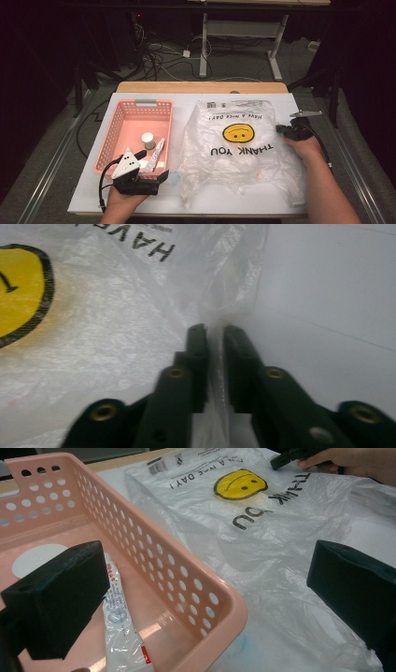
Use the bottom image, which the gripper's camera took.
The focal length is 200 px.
Q1. Which one is closer to the lens, the surface at 192,551 or the surface at 262,645, in this image?
A1. the surface at 262,645

Q2. Say how far the white tube @ 119,621 is from the surface at 100,651. Spell it out.
A2. three centimetres

Q3. Based on this photo, what's the distance between the surface at 38,583 and the surface at 112,611? Spell it out.
A3. thirteen centimetres

Q4. How far away from the viewer does the white tube @ 119,621 sit? Spell it out.
A4. seventeen centimetres

